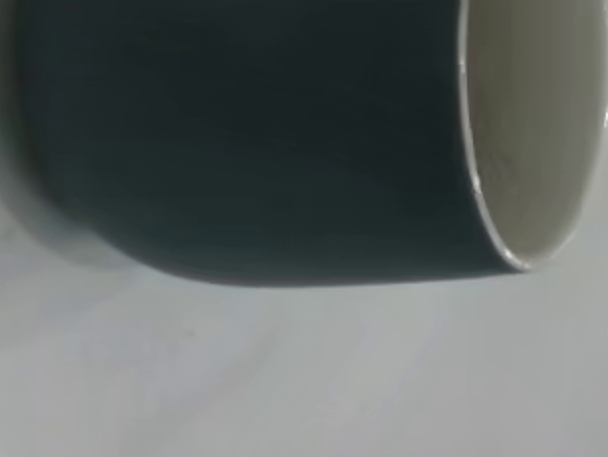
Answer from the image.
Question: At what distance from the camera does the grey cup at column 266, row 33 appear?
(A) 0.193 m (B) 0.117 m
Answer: A

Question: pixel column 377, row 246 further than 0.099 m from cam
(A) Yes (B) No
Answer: A

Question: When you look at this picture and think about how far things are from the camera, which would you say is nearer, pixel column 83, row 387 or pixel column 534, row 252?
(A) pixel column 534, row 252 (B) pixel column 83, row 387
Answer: A

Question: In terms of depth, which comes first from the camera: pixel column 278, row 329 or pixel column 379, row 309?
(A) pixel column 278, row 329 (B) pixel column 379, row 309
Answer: A

